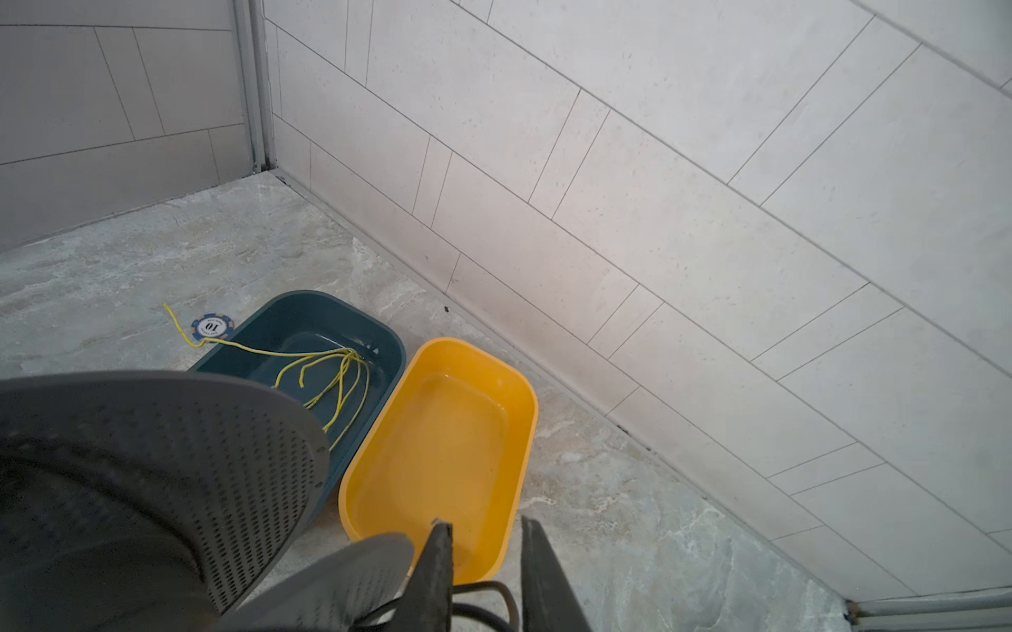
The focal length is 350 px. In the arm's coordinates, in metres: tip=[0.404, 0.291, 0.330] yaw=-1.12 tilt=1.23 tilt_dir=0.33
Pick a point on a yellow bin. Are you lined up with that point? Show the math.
Yellow bin: pixel (444, 453)
Going straight down, the gripper lands: below the image
Offset right in the image ≈ 0.054 m
Offset up in the image ≈ 0.171 m
Image right, in the arm's axes = (cos(yaw), sin(yaw)) = (cos(-1.12), sin(-1.12)) = (0.436, -0.900)
Image up, in the arm's axes = (-sin(yaw), cos(yaw)) = (0.900, 0.436)
Move = offset right × image right + offset up × image up = 0.054 × (0.436, -0.900) + 0.171 × (0.900, 0.436) = (0.177, 0.026) m
New position = tip + move = (0.404, 0.291) + (0.177, 0.026) = (0.581, 0.317) m
Distance to move = √(0.177² + 0.026²) = 0.179 m
Lined up (within 0.02 m)? 0.179 ≥ 0.02, so no
